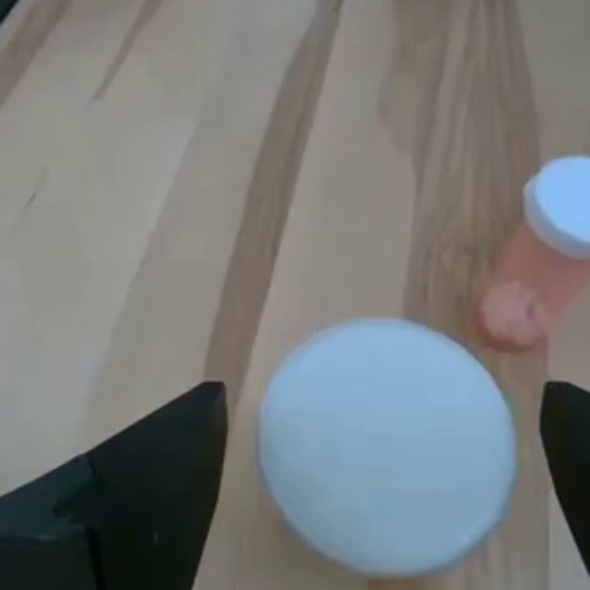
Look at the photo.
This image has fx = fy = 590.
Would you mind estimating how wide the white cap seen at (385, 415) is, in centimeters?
Looks like 4.4 centimeters.

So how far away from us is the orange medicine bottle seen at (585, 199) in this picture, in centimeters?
Estimated at 13.3 centimeters.

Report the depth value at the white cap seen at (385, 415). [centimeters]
Depth: 10.2 centimeters.

